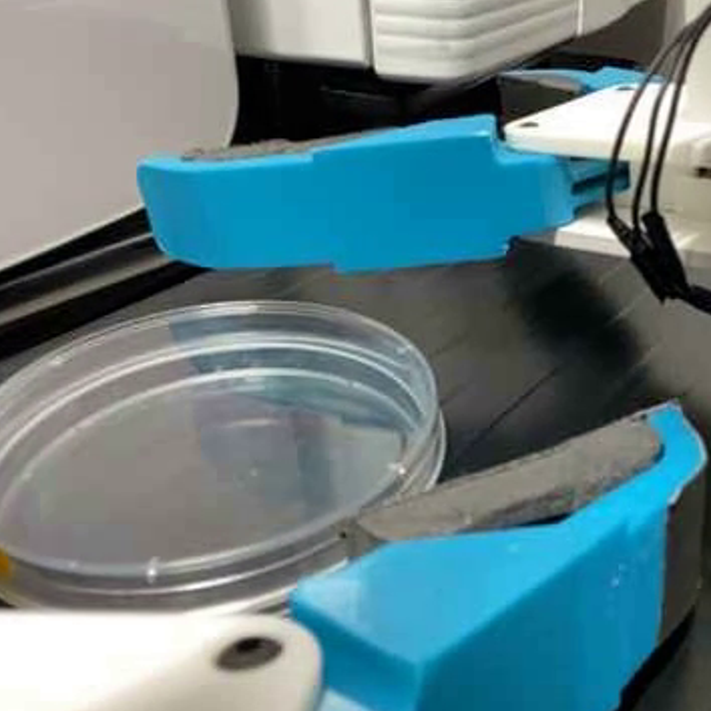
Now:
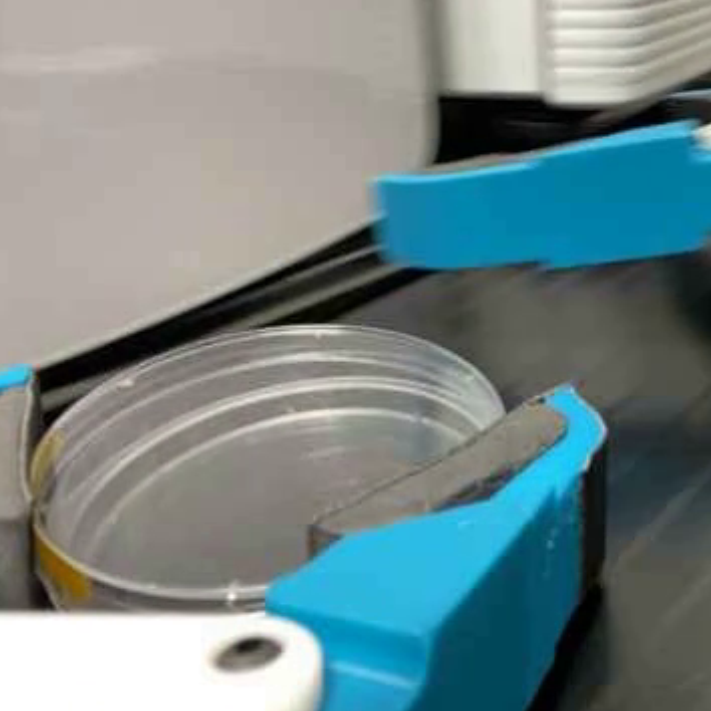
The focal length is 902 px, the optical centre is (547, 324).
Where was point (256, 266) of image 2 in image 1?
[25, 252]
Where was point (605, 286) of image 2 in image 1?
[426, 276]
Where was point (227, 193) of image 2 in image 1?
out of view
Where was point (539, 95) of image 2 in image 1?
[364, 64]
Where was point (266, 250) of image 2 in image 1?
[38, 233]
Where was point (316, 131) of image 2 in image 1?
[97, 99]
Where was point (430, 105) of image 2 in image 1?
[234, 68]
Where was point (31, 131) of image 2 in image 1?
out of view
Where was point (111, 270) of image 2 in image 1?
out of view
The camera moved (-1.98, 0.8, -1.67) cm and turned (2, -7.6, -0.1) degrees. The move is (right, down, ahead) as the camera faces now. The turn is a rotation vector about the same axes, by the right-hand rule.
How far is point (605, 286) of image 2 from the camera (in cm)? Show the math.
In image 1: (426, 276)
Lens distortion: small
Without the rotation = (426, 276) rotated by (-2, 7.6, 0.1) degrees = (547, 308)
Disparity in x = 547 - 605 = -58 px
Pixels from centre = 547 - 547 = 0 px
Depth = (focal length * move right - pixels from centre * move ahead) / disparity = (902 * (-1.98) - 0 * (-1.67)) / (-58) = (-1785.96 - 0) / (-58) = -1785.96 / (-58) = 30.8 cm
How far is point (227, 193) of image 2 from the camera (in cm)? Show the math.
In image 1: out of view, so can't triangulate
Depth by eye ~ 29.4 cm
